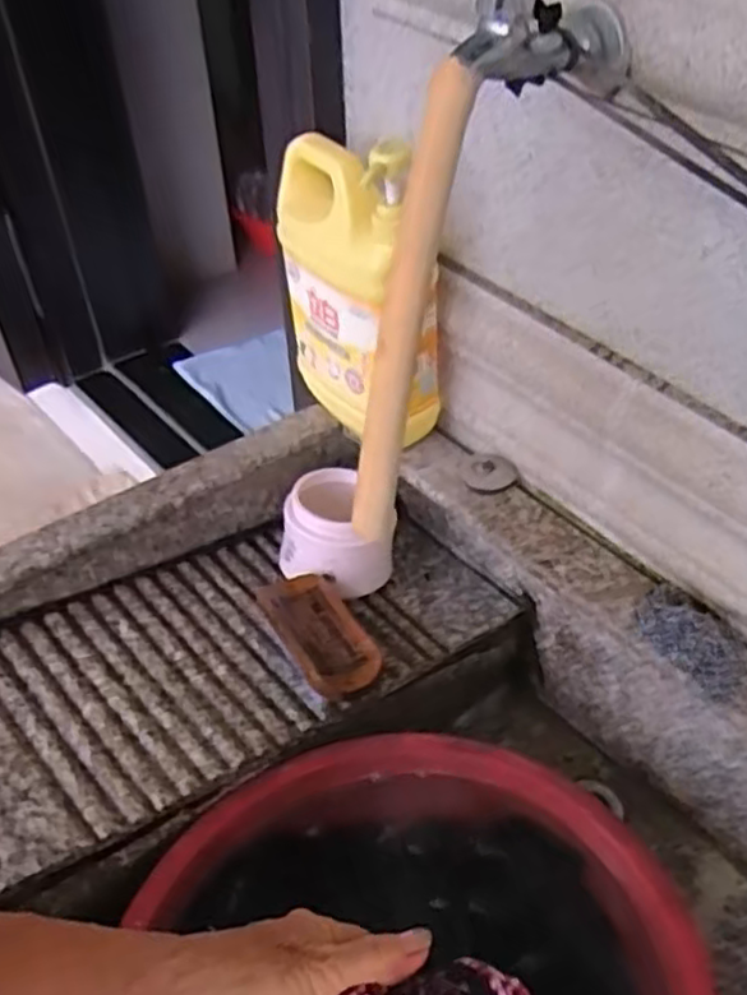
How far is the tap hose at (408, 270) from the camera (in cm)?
48.5
